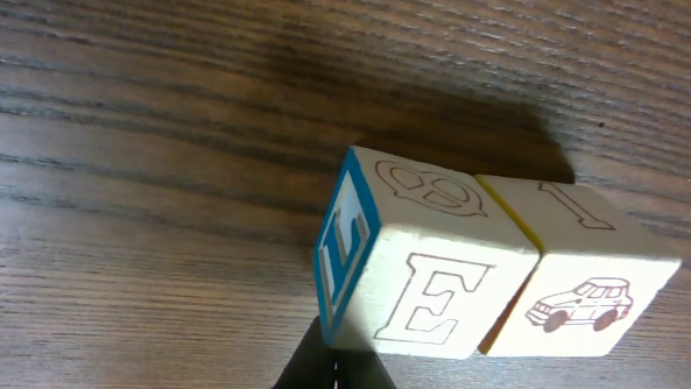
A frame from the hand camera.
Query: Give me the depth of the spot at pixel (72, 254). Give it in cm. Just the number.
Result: 8.5
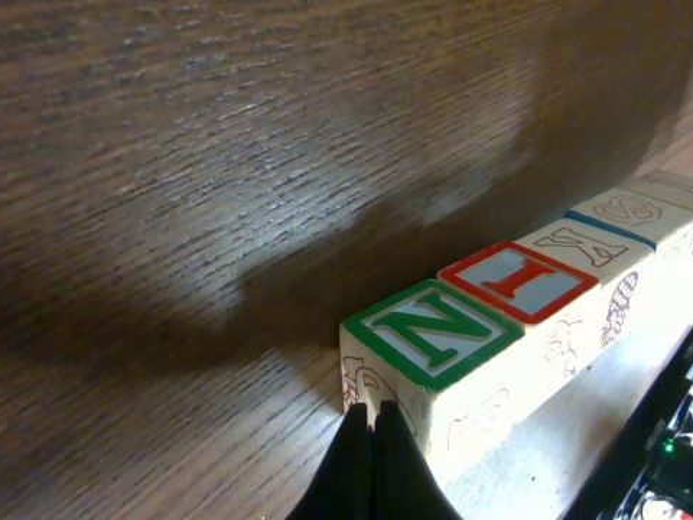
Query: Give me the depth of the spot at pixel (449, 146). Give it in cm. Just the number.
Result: 10.8
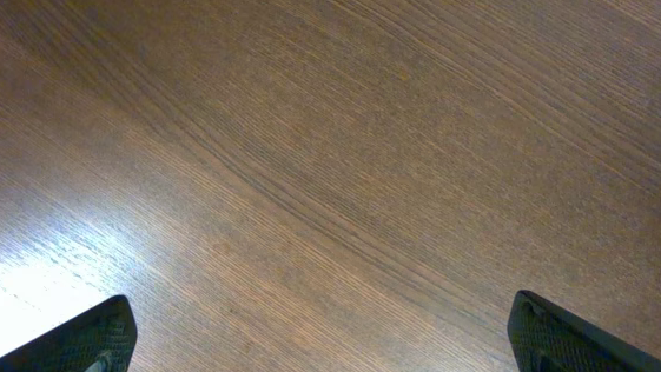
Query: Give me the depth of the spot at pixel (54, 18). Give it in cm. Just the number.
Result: 33.3
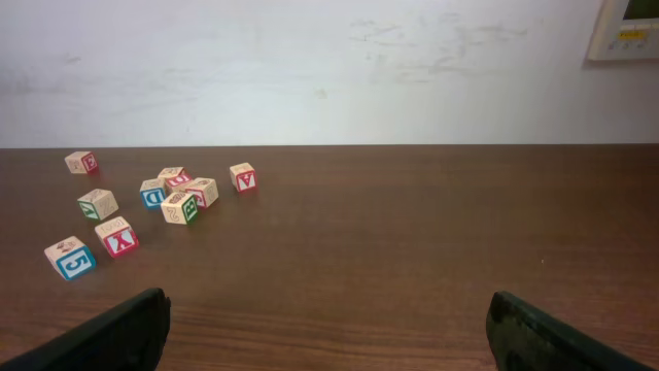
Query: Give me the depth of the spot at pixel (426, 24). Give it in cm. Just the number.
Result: 51.8
